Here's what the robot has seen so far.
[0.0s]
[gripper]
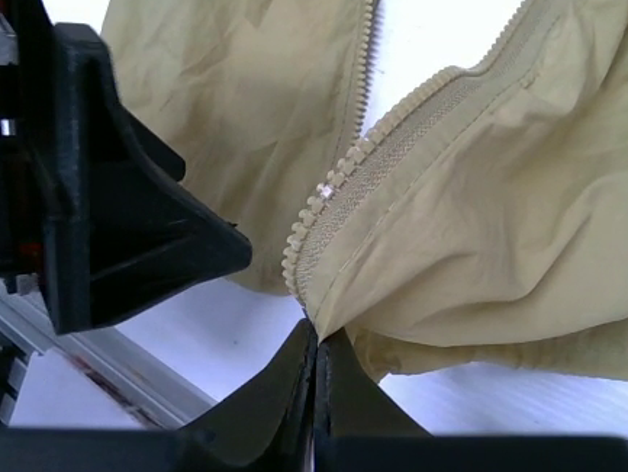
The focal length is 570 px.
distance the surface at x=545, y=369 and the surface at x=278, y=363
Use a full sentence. The segment joining the surface at x=545, y=369 and the surface at x=278, y=363 has a length of 151 mm.
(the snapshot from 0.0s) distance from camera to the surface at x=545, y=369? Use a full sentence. Measured from the camera, the surface at x=545, y=369 is 219 mm away.
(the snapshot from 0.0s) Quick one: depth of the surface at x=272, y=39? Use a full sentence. From where the picture was taken, the surface at x=272, y=39 is about 310 mm away.
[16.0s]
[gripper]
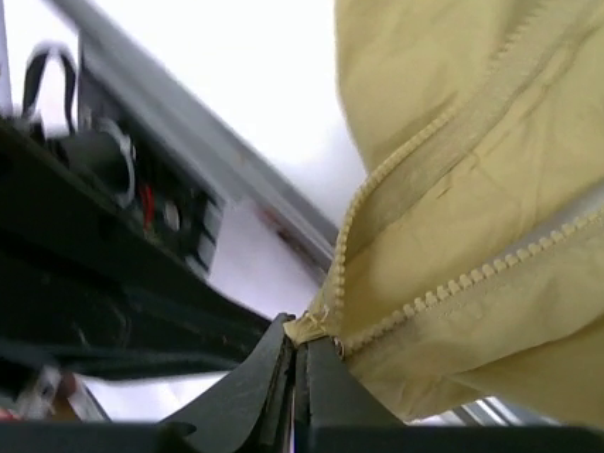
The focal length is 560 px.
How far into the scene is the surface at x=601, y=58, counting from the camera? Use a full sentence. The range from the camera to the surface at x=601, y=58 is 177 mm.
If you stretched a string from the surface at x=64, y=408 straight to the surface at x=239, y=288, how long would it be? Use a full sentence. The distance from the surface at x=64, y=408 to the surface at x=239, y=288 is 633 mm.
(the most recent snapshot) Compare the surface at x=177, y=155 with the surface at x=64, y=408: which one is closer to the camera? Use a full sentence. The nearer to the camera, of the surface at x=177, y=155 and the surface at x=64, y=408, is the surface at x=177, y=155.
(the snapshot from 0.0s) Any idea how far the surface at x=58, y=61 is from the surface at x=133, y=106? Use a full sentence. The 3D distance between the surface at x=58, y=61 and the surface at x=133, y=106 comes to 199 mm.
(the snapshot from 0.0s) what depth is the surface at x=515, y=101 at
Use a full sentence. The surface at x=515, y=101 sits 173 mm from the camera.
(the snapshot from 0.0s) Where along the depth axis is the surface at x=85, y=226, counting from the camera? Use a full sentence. The surface at x=85, y=226 has a depth from the camera of 178 mm.
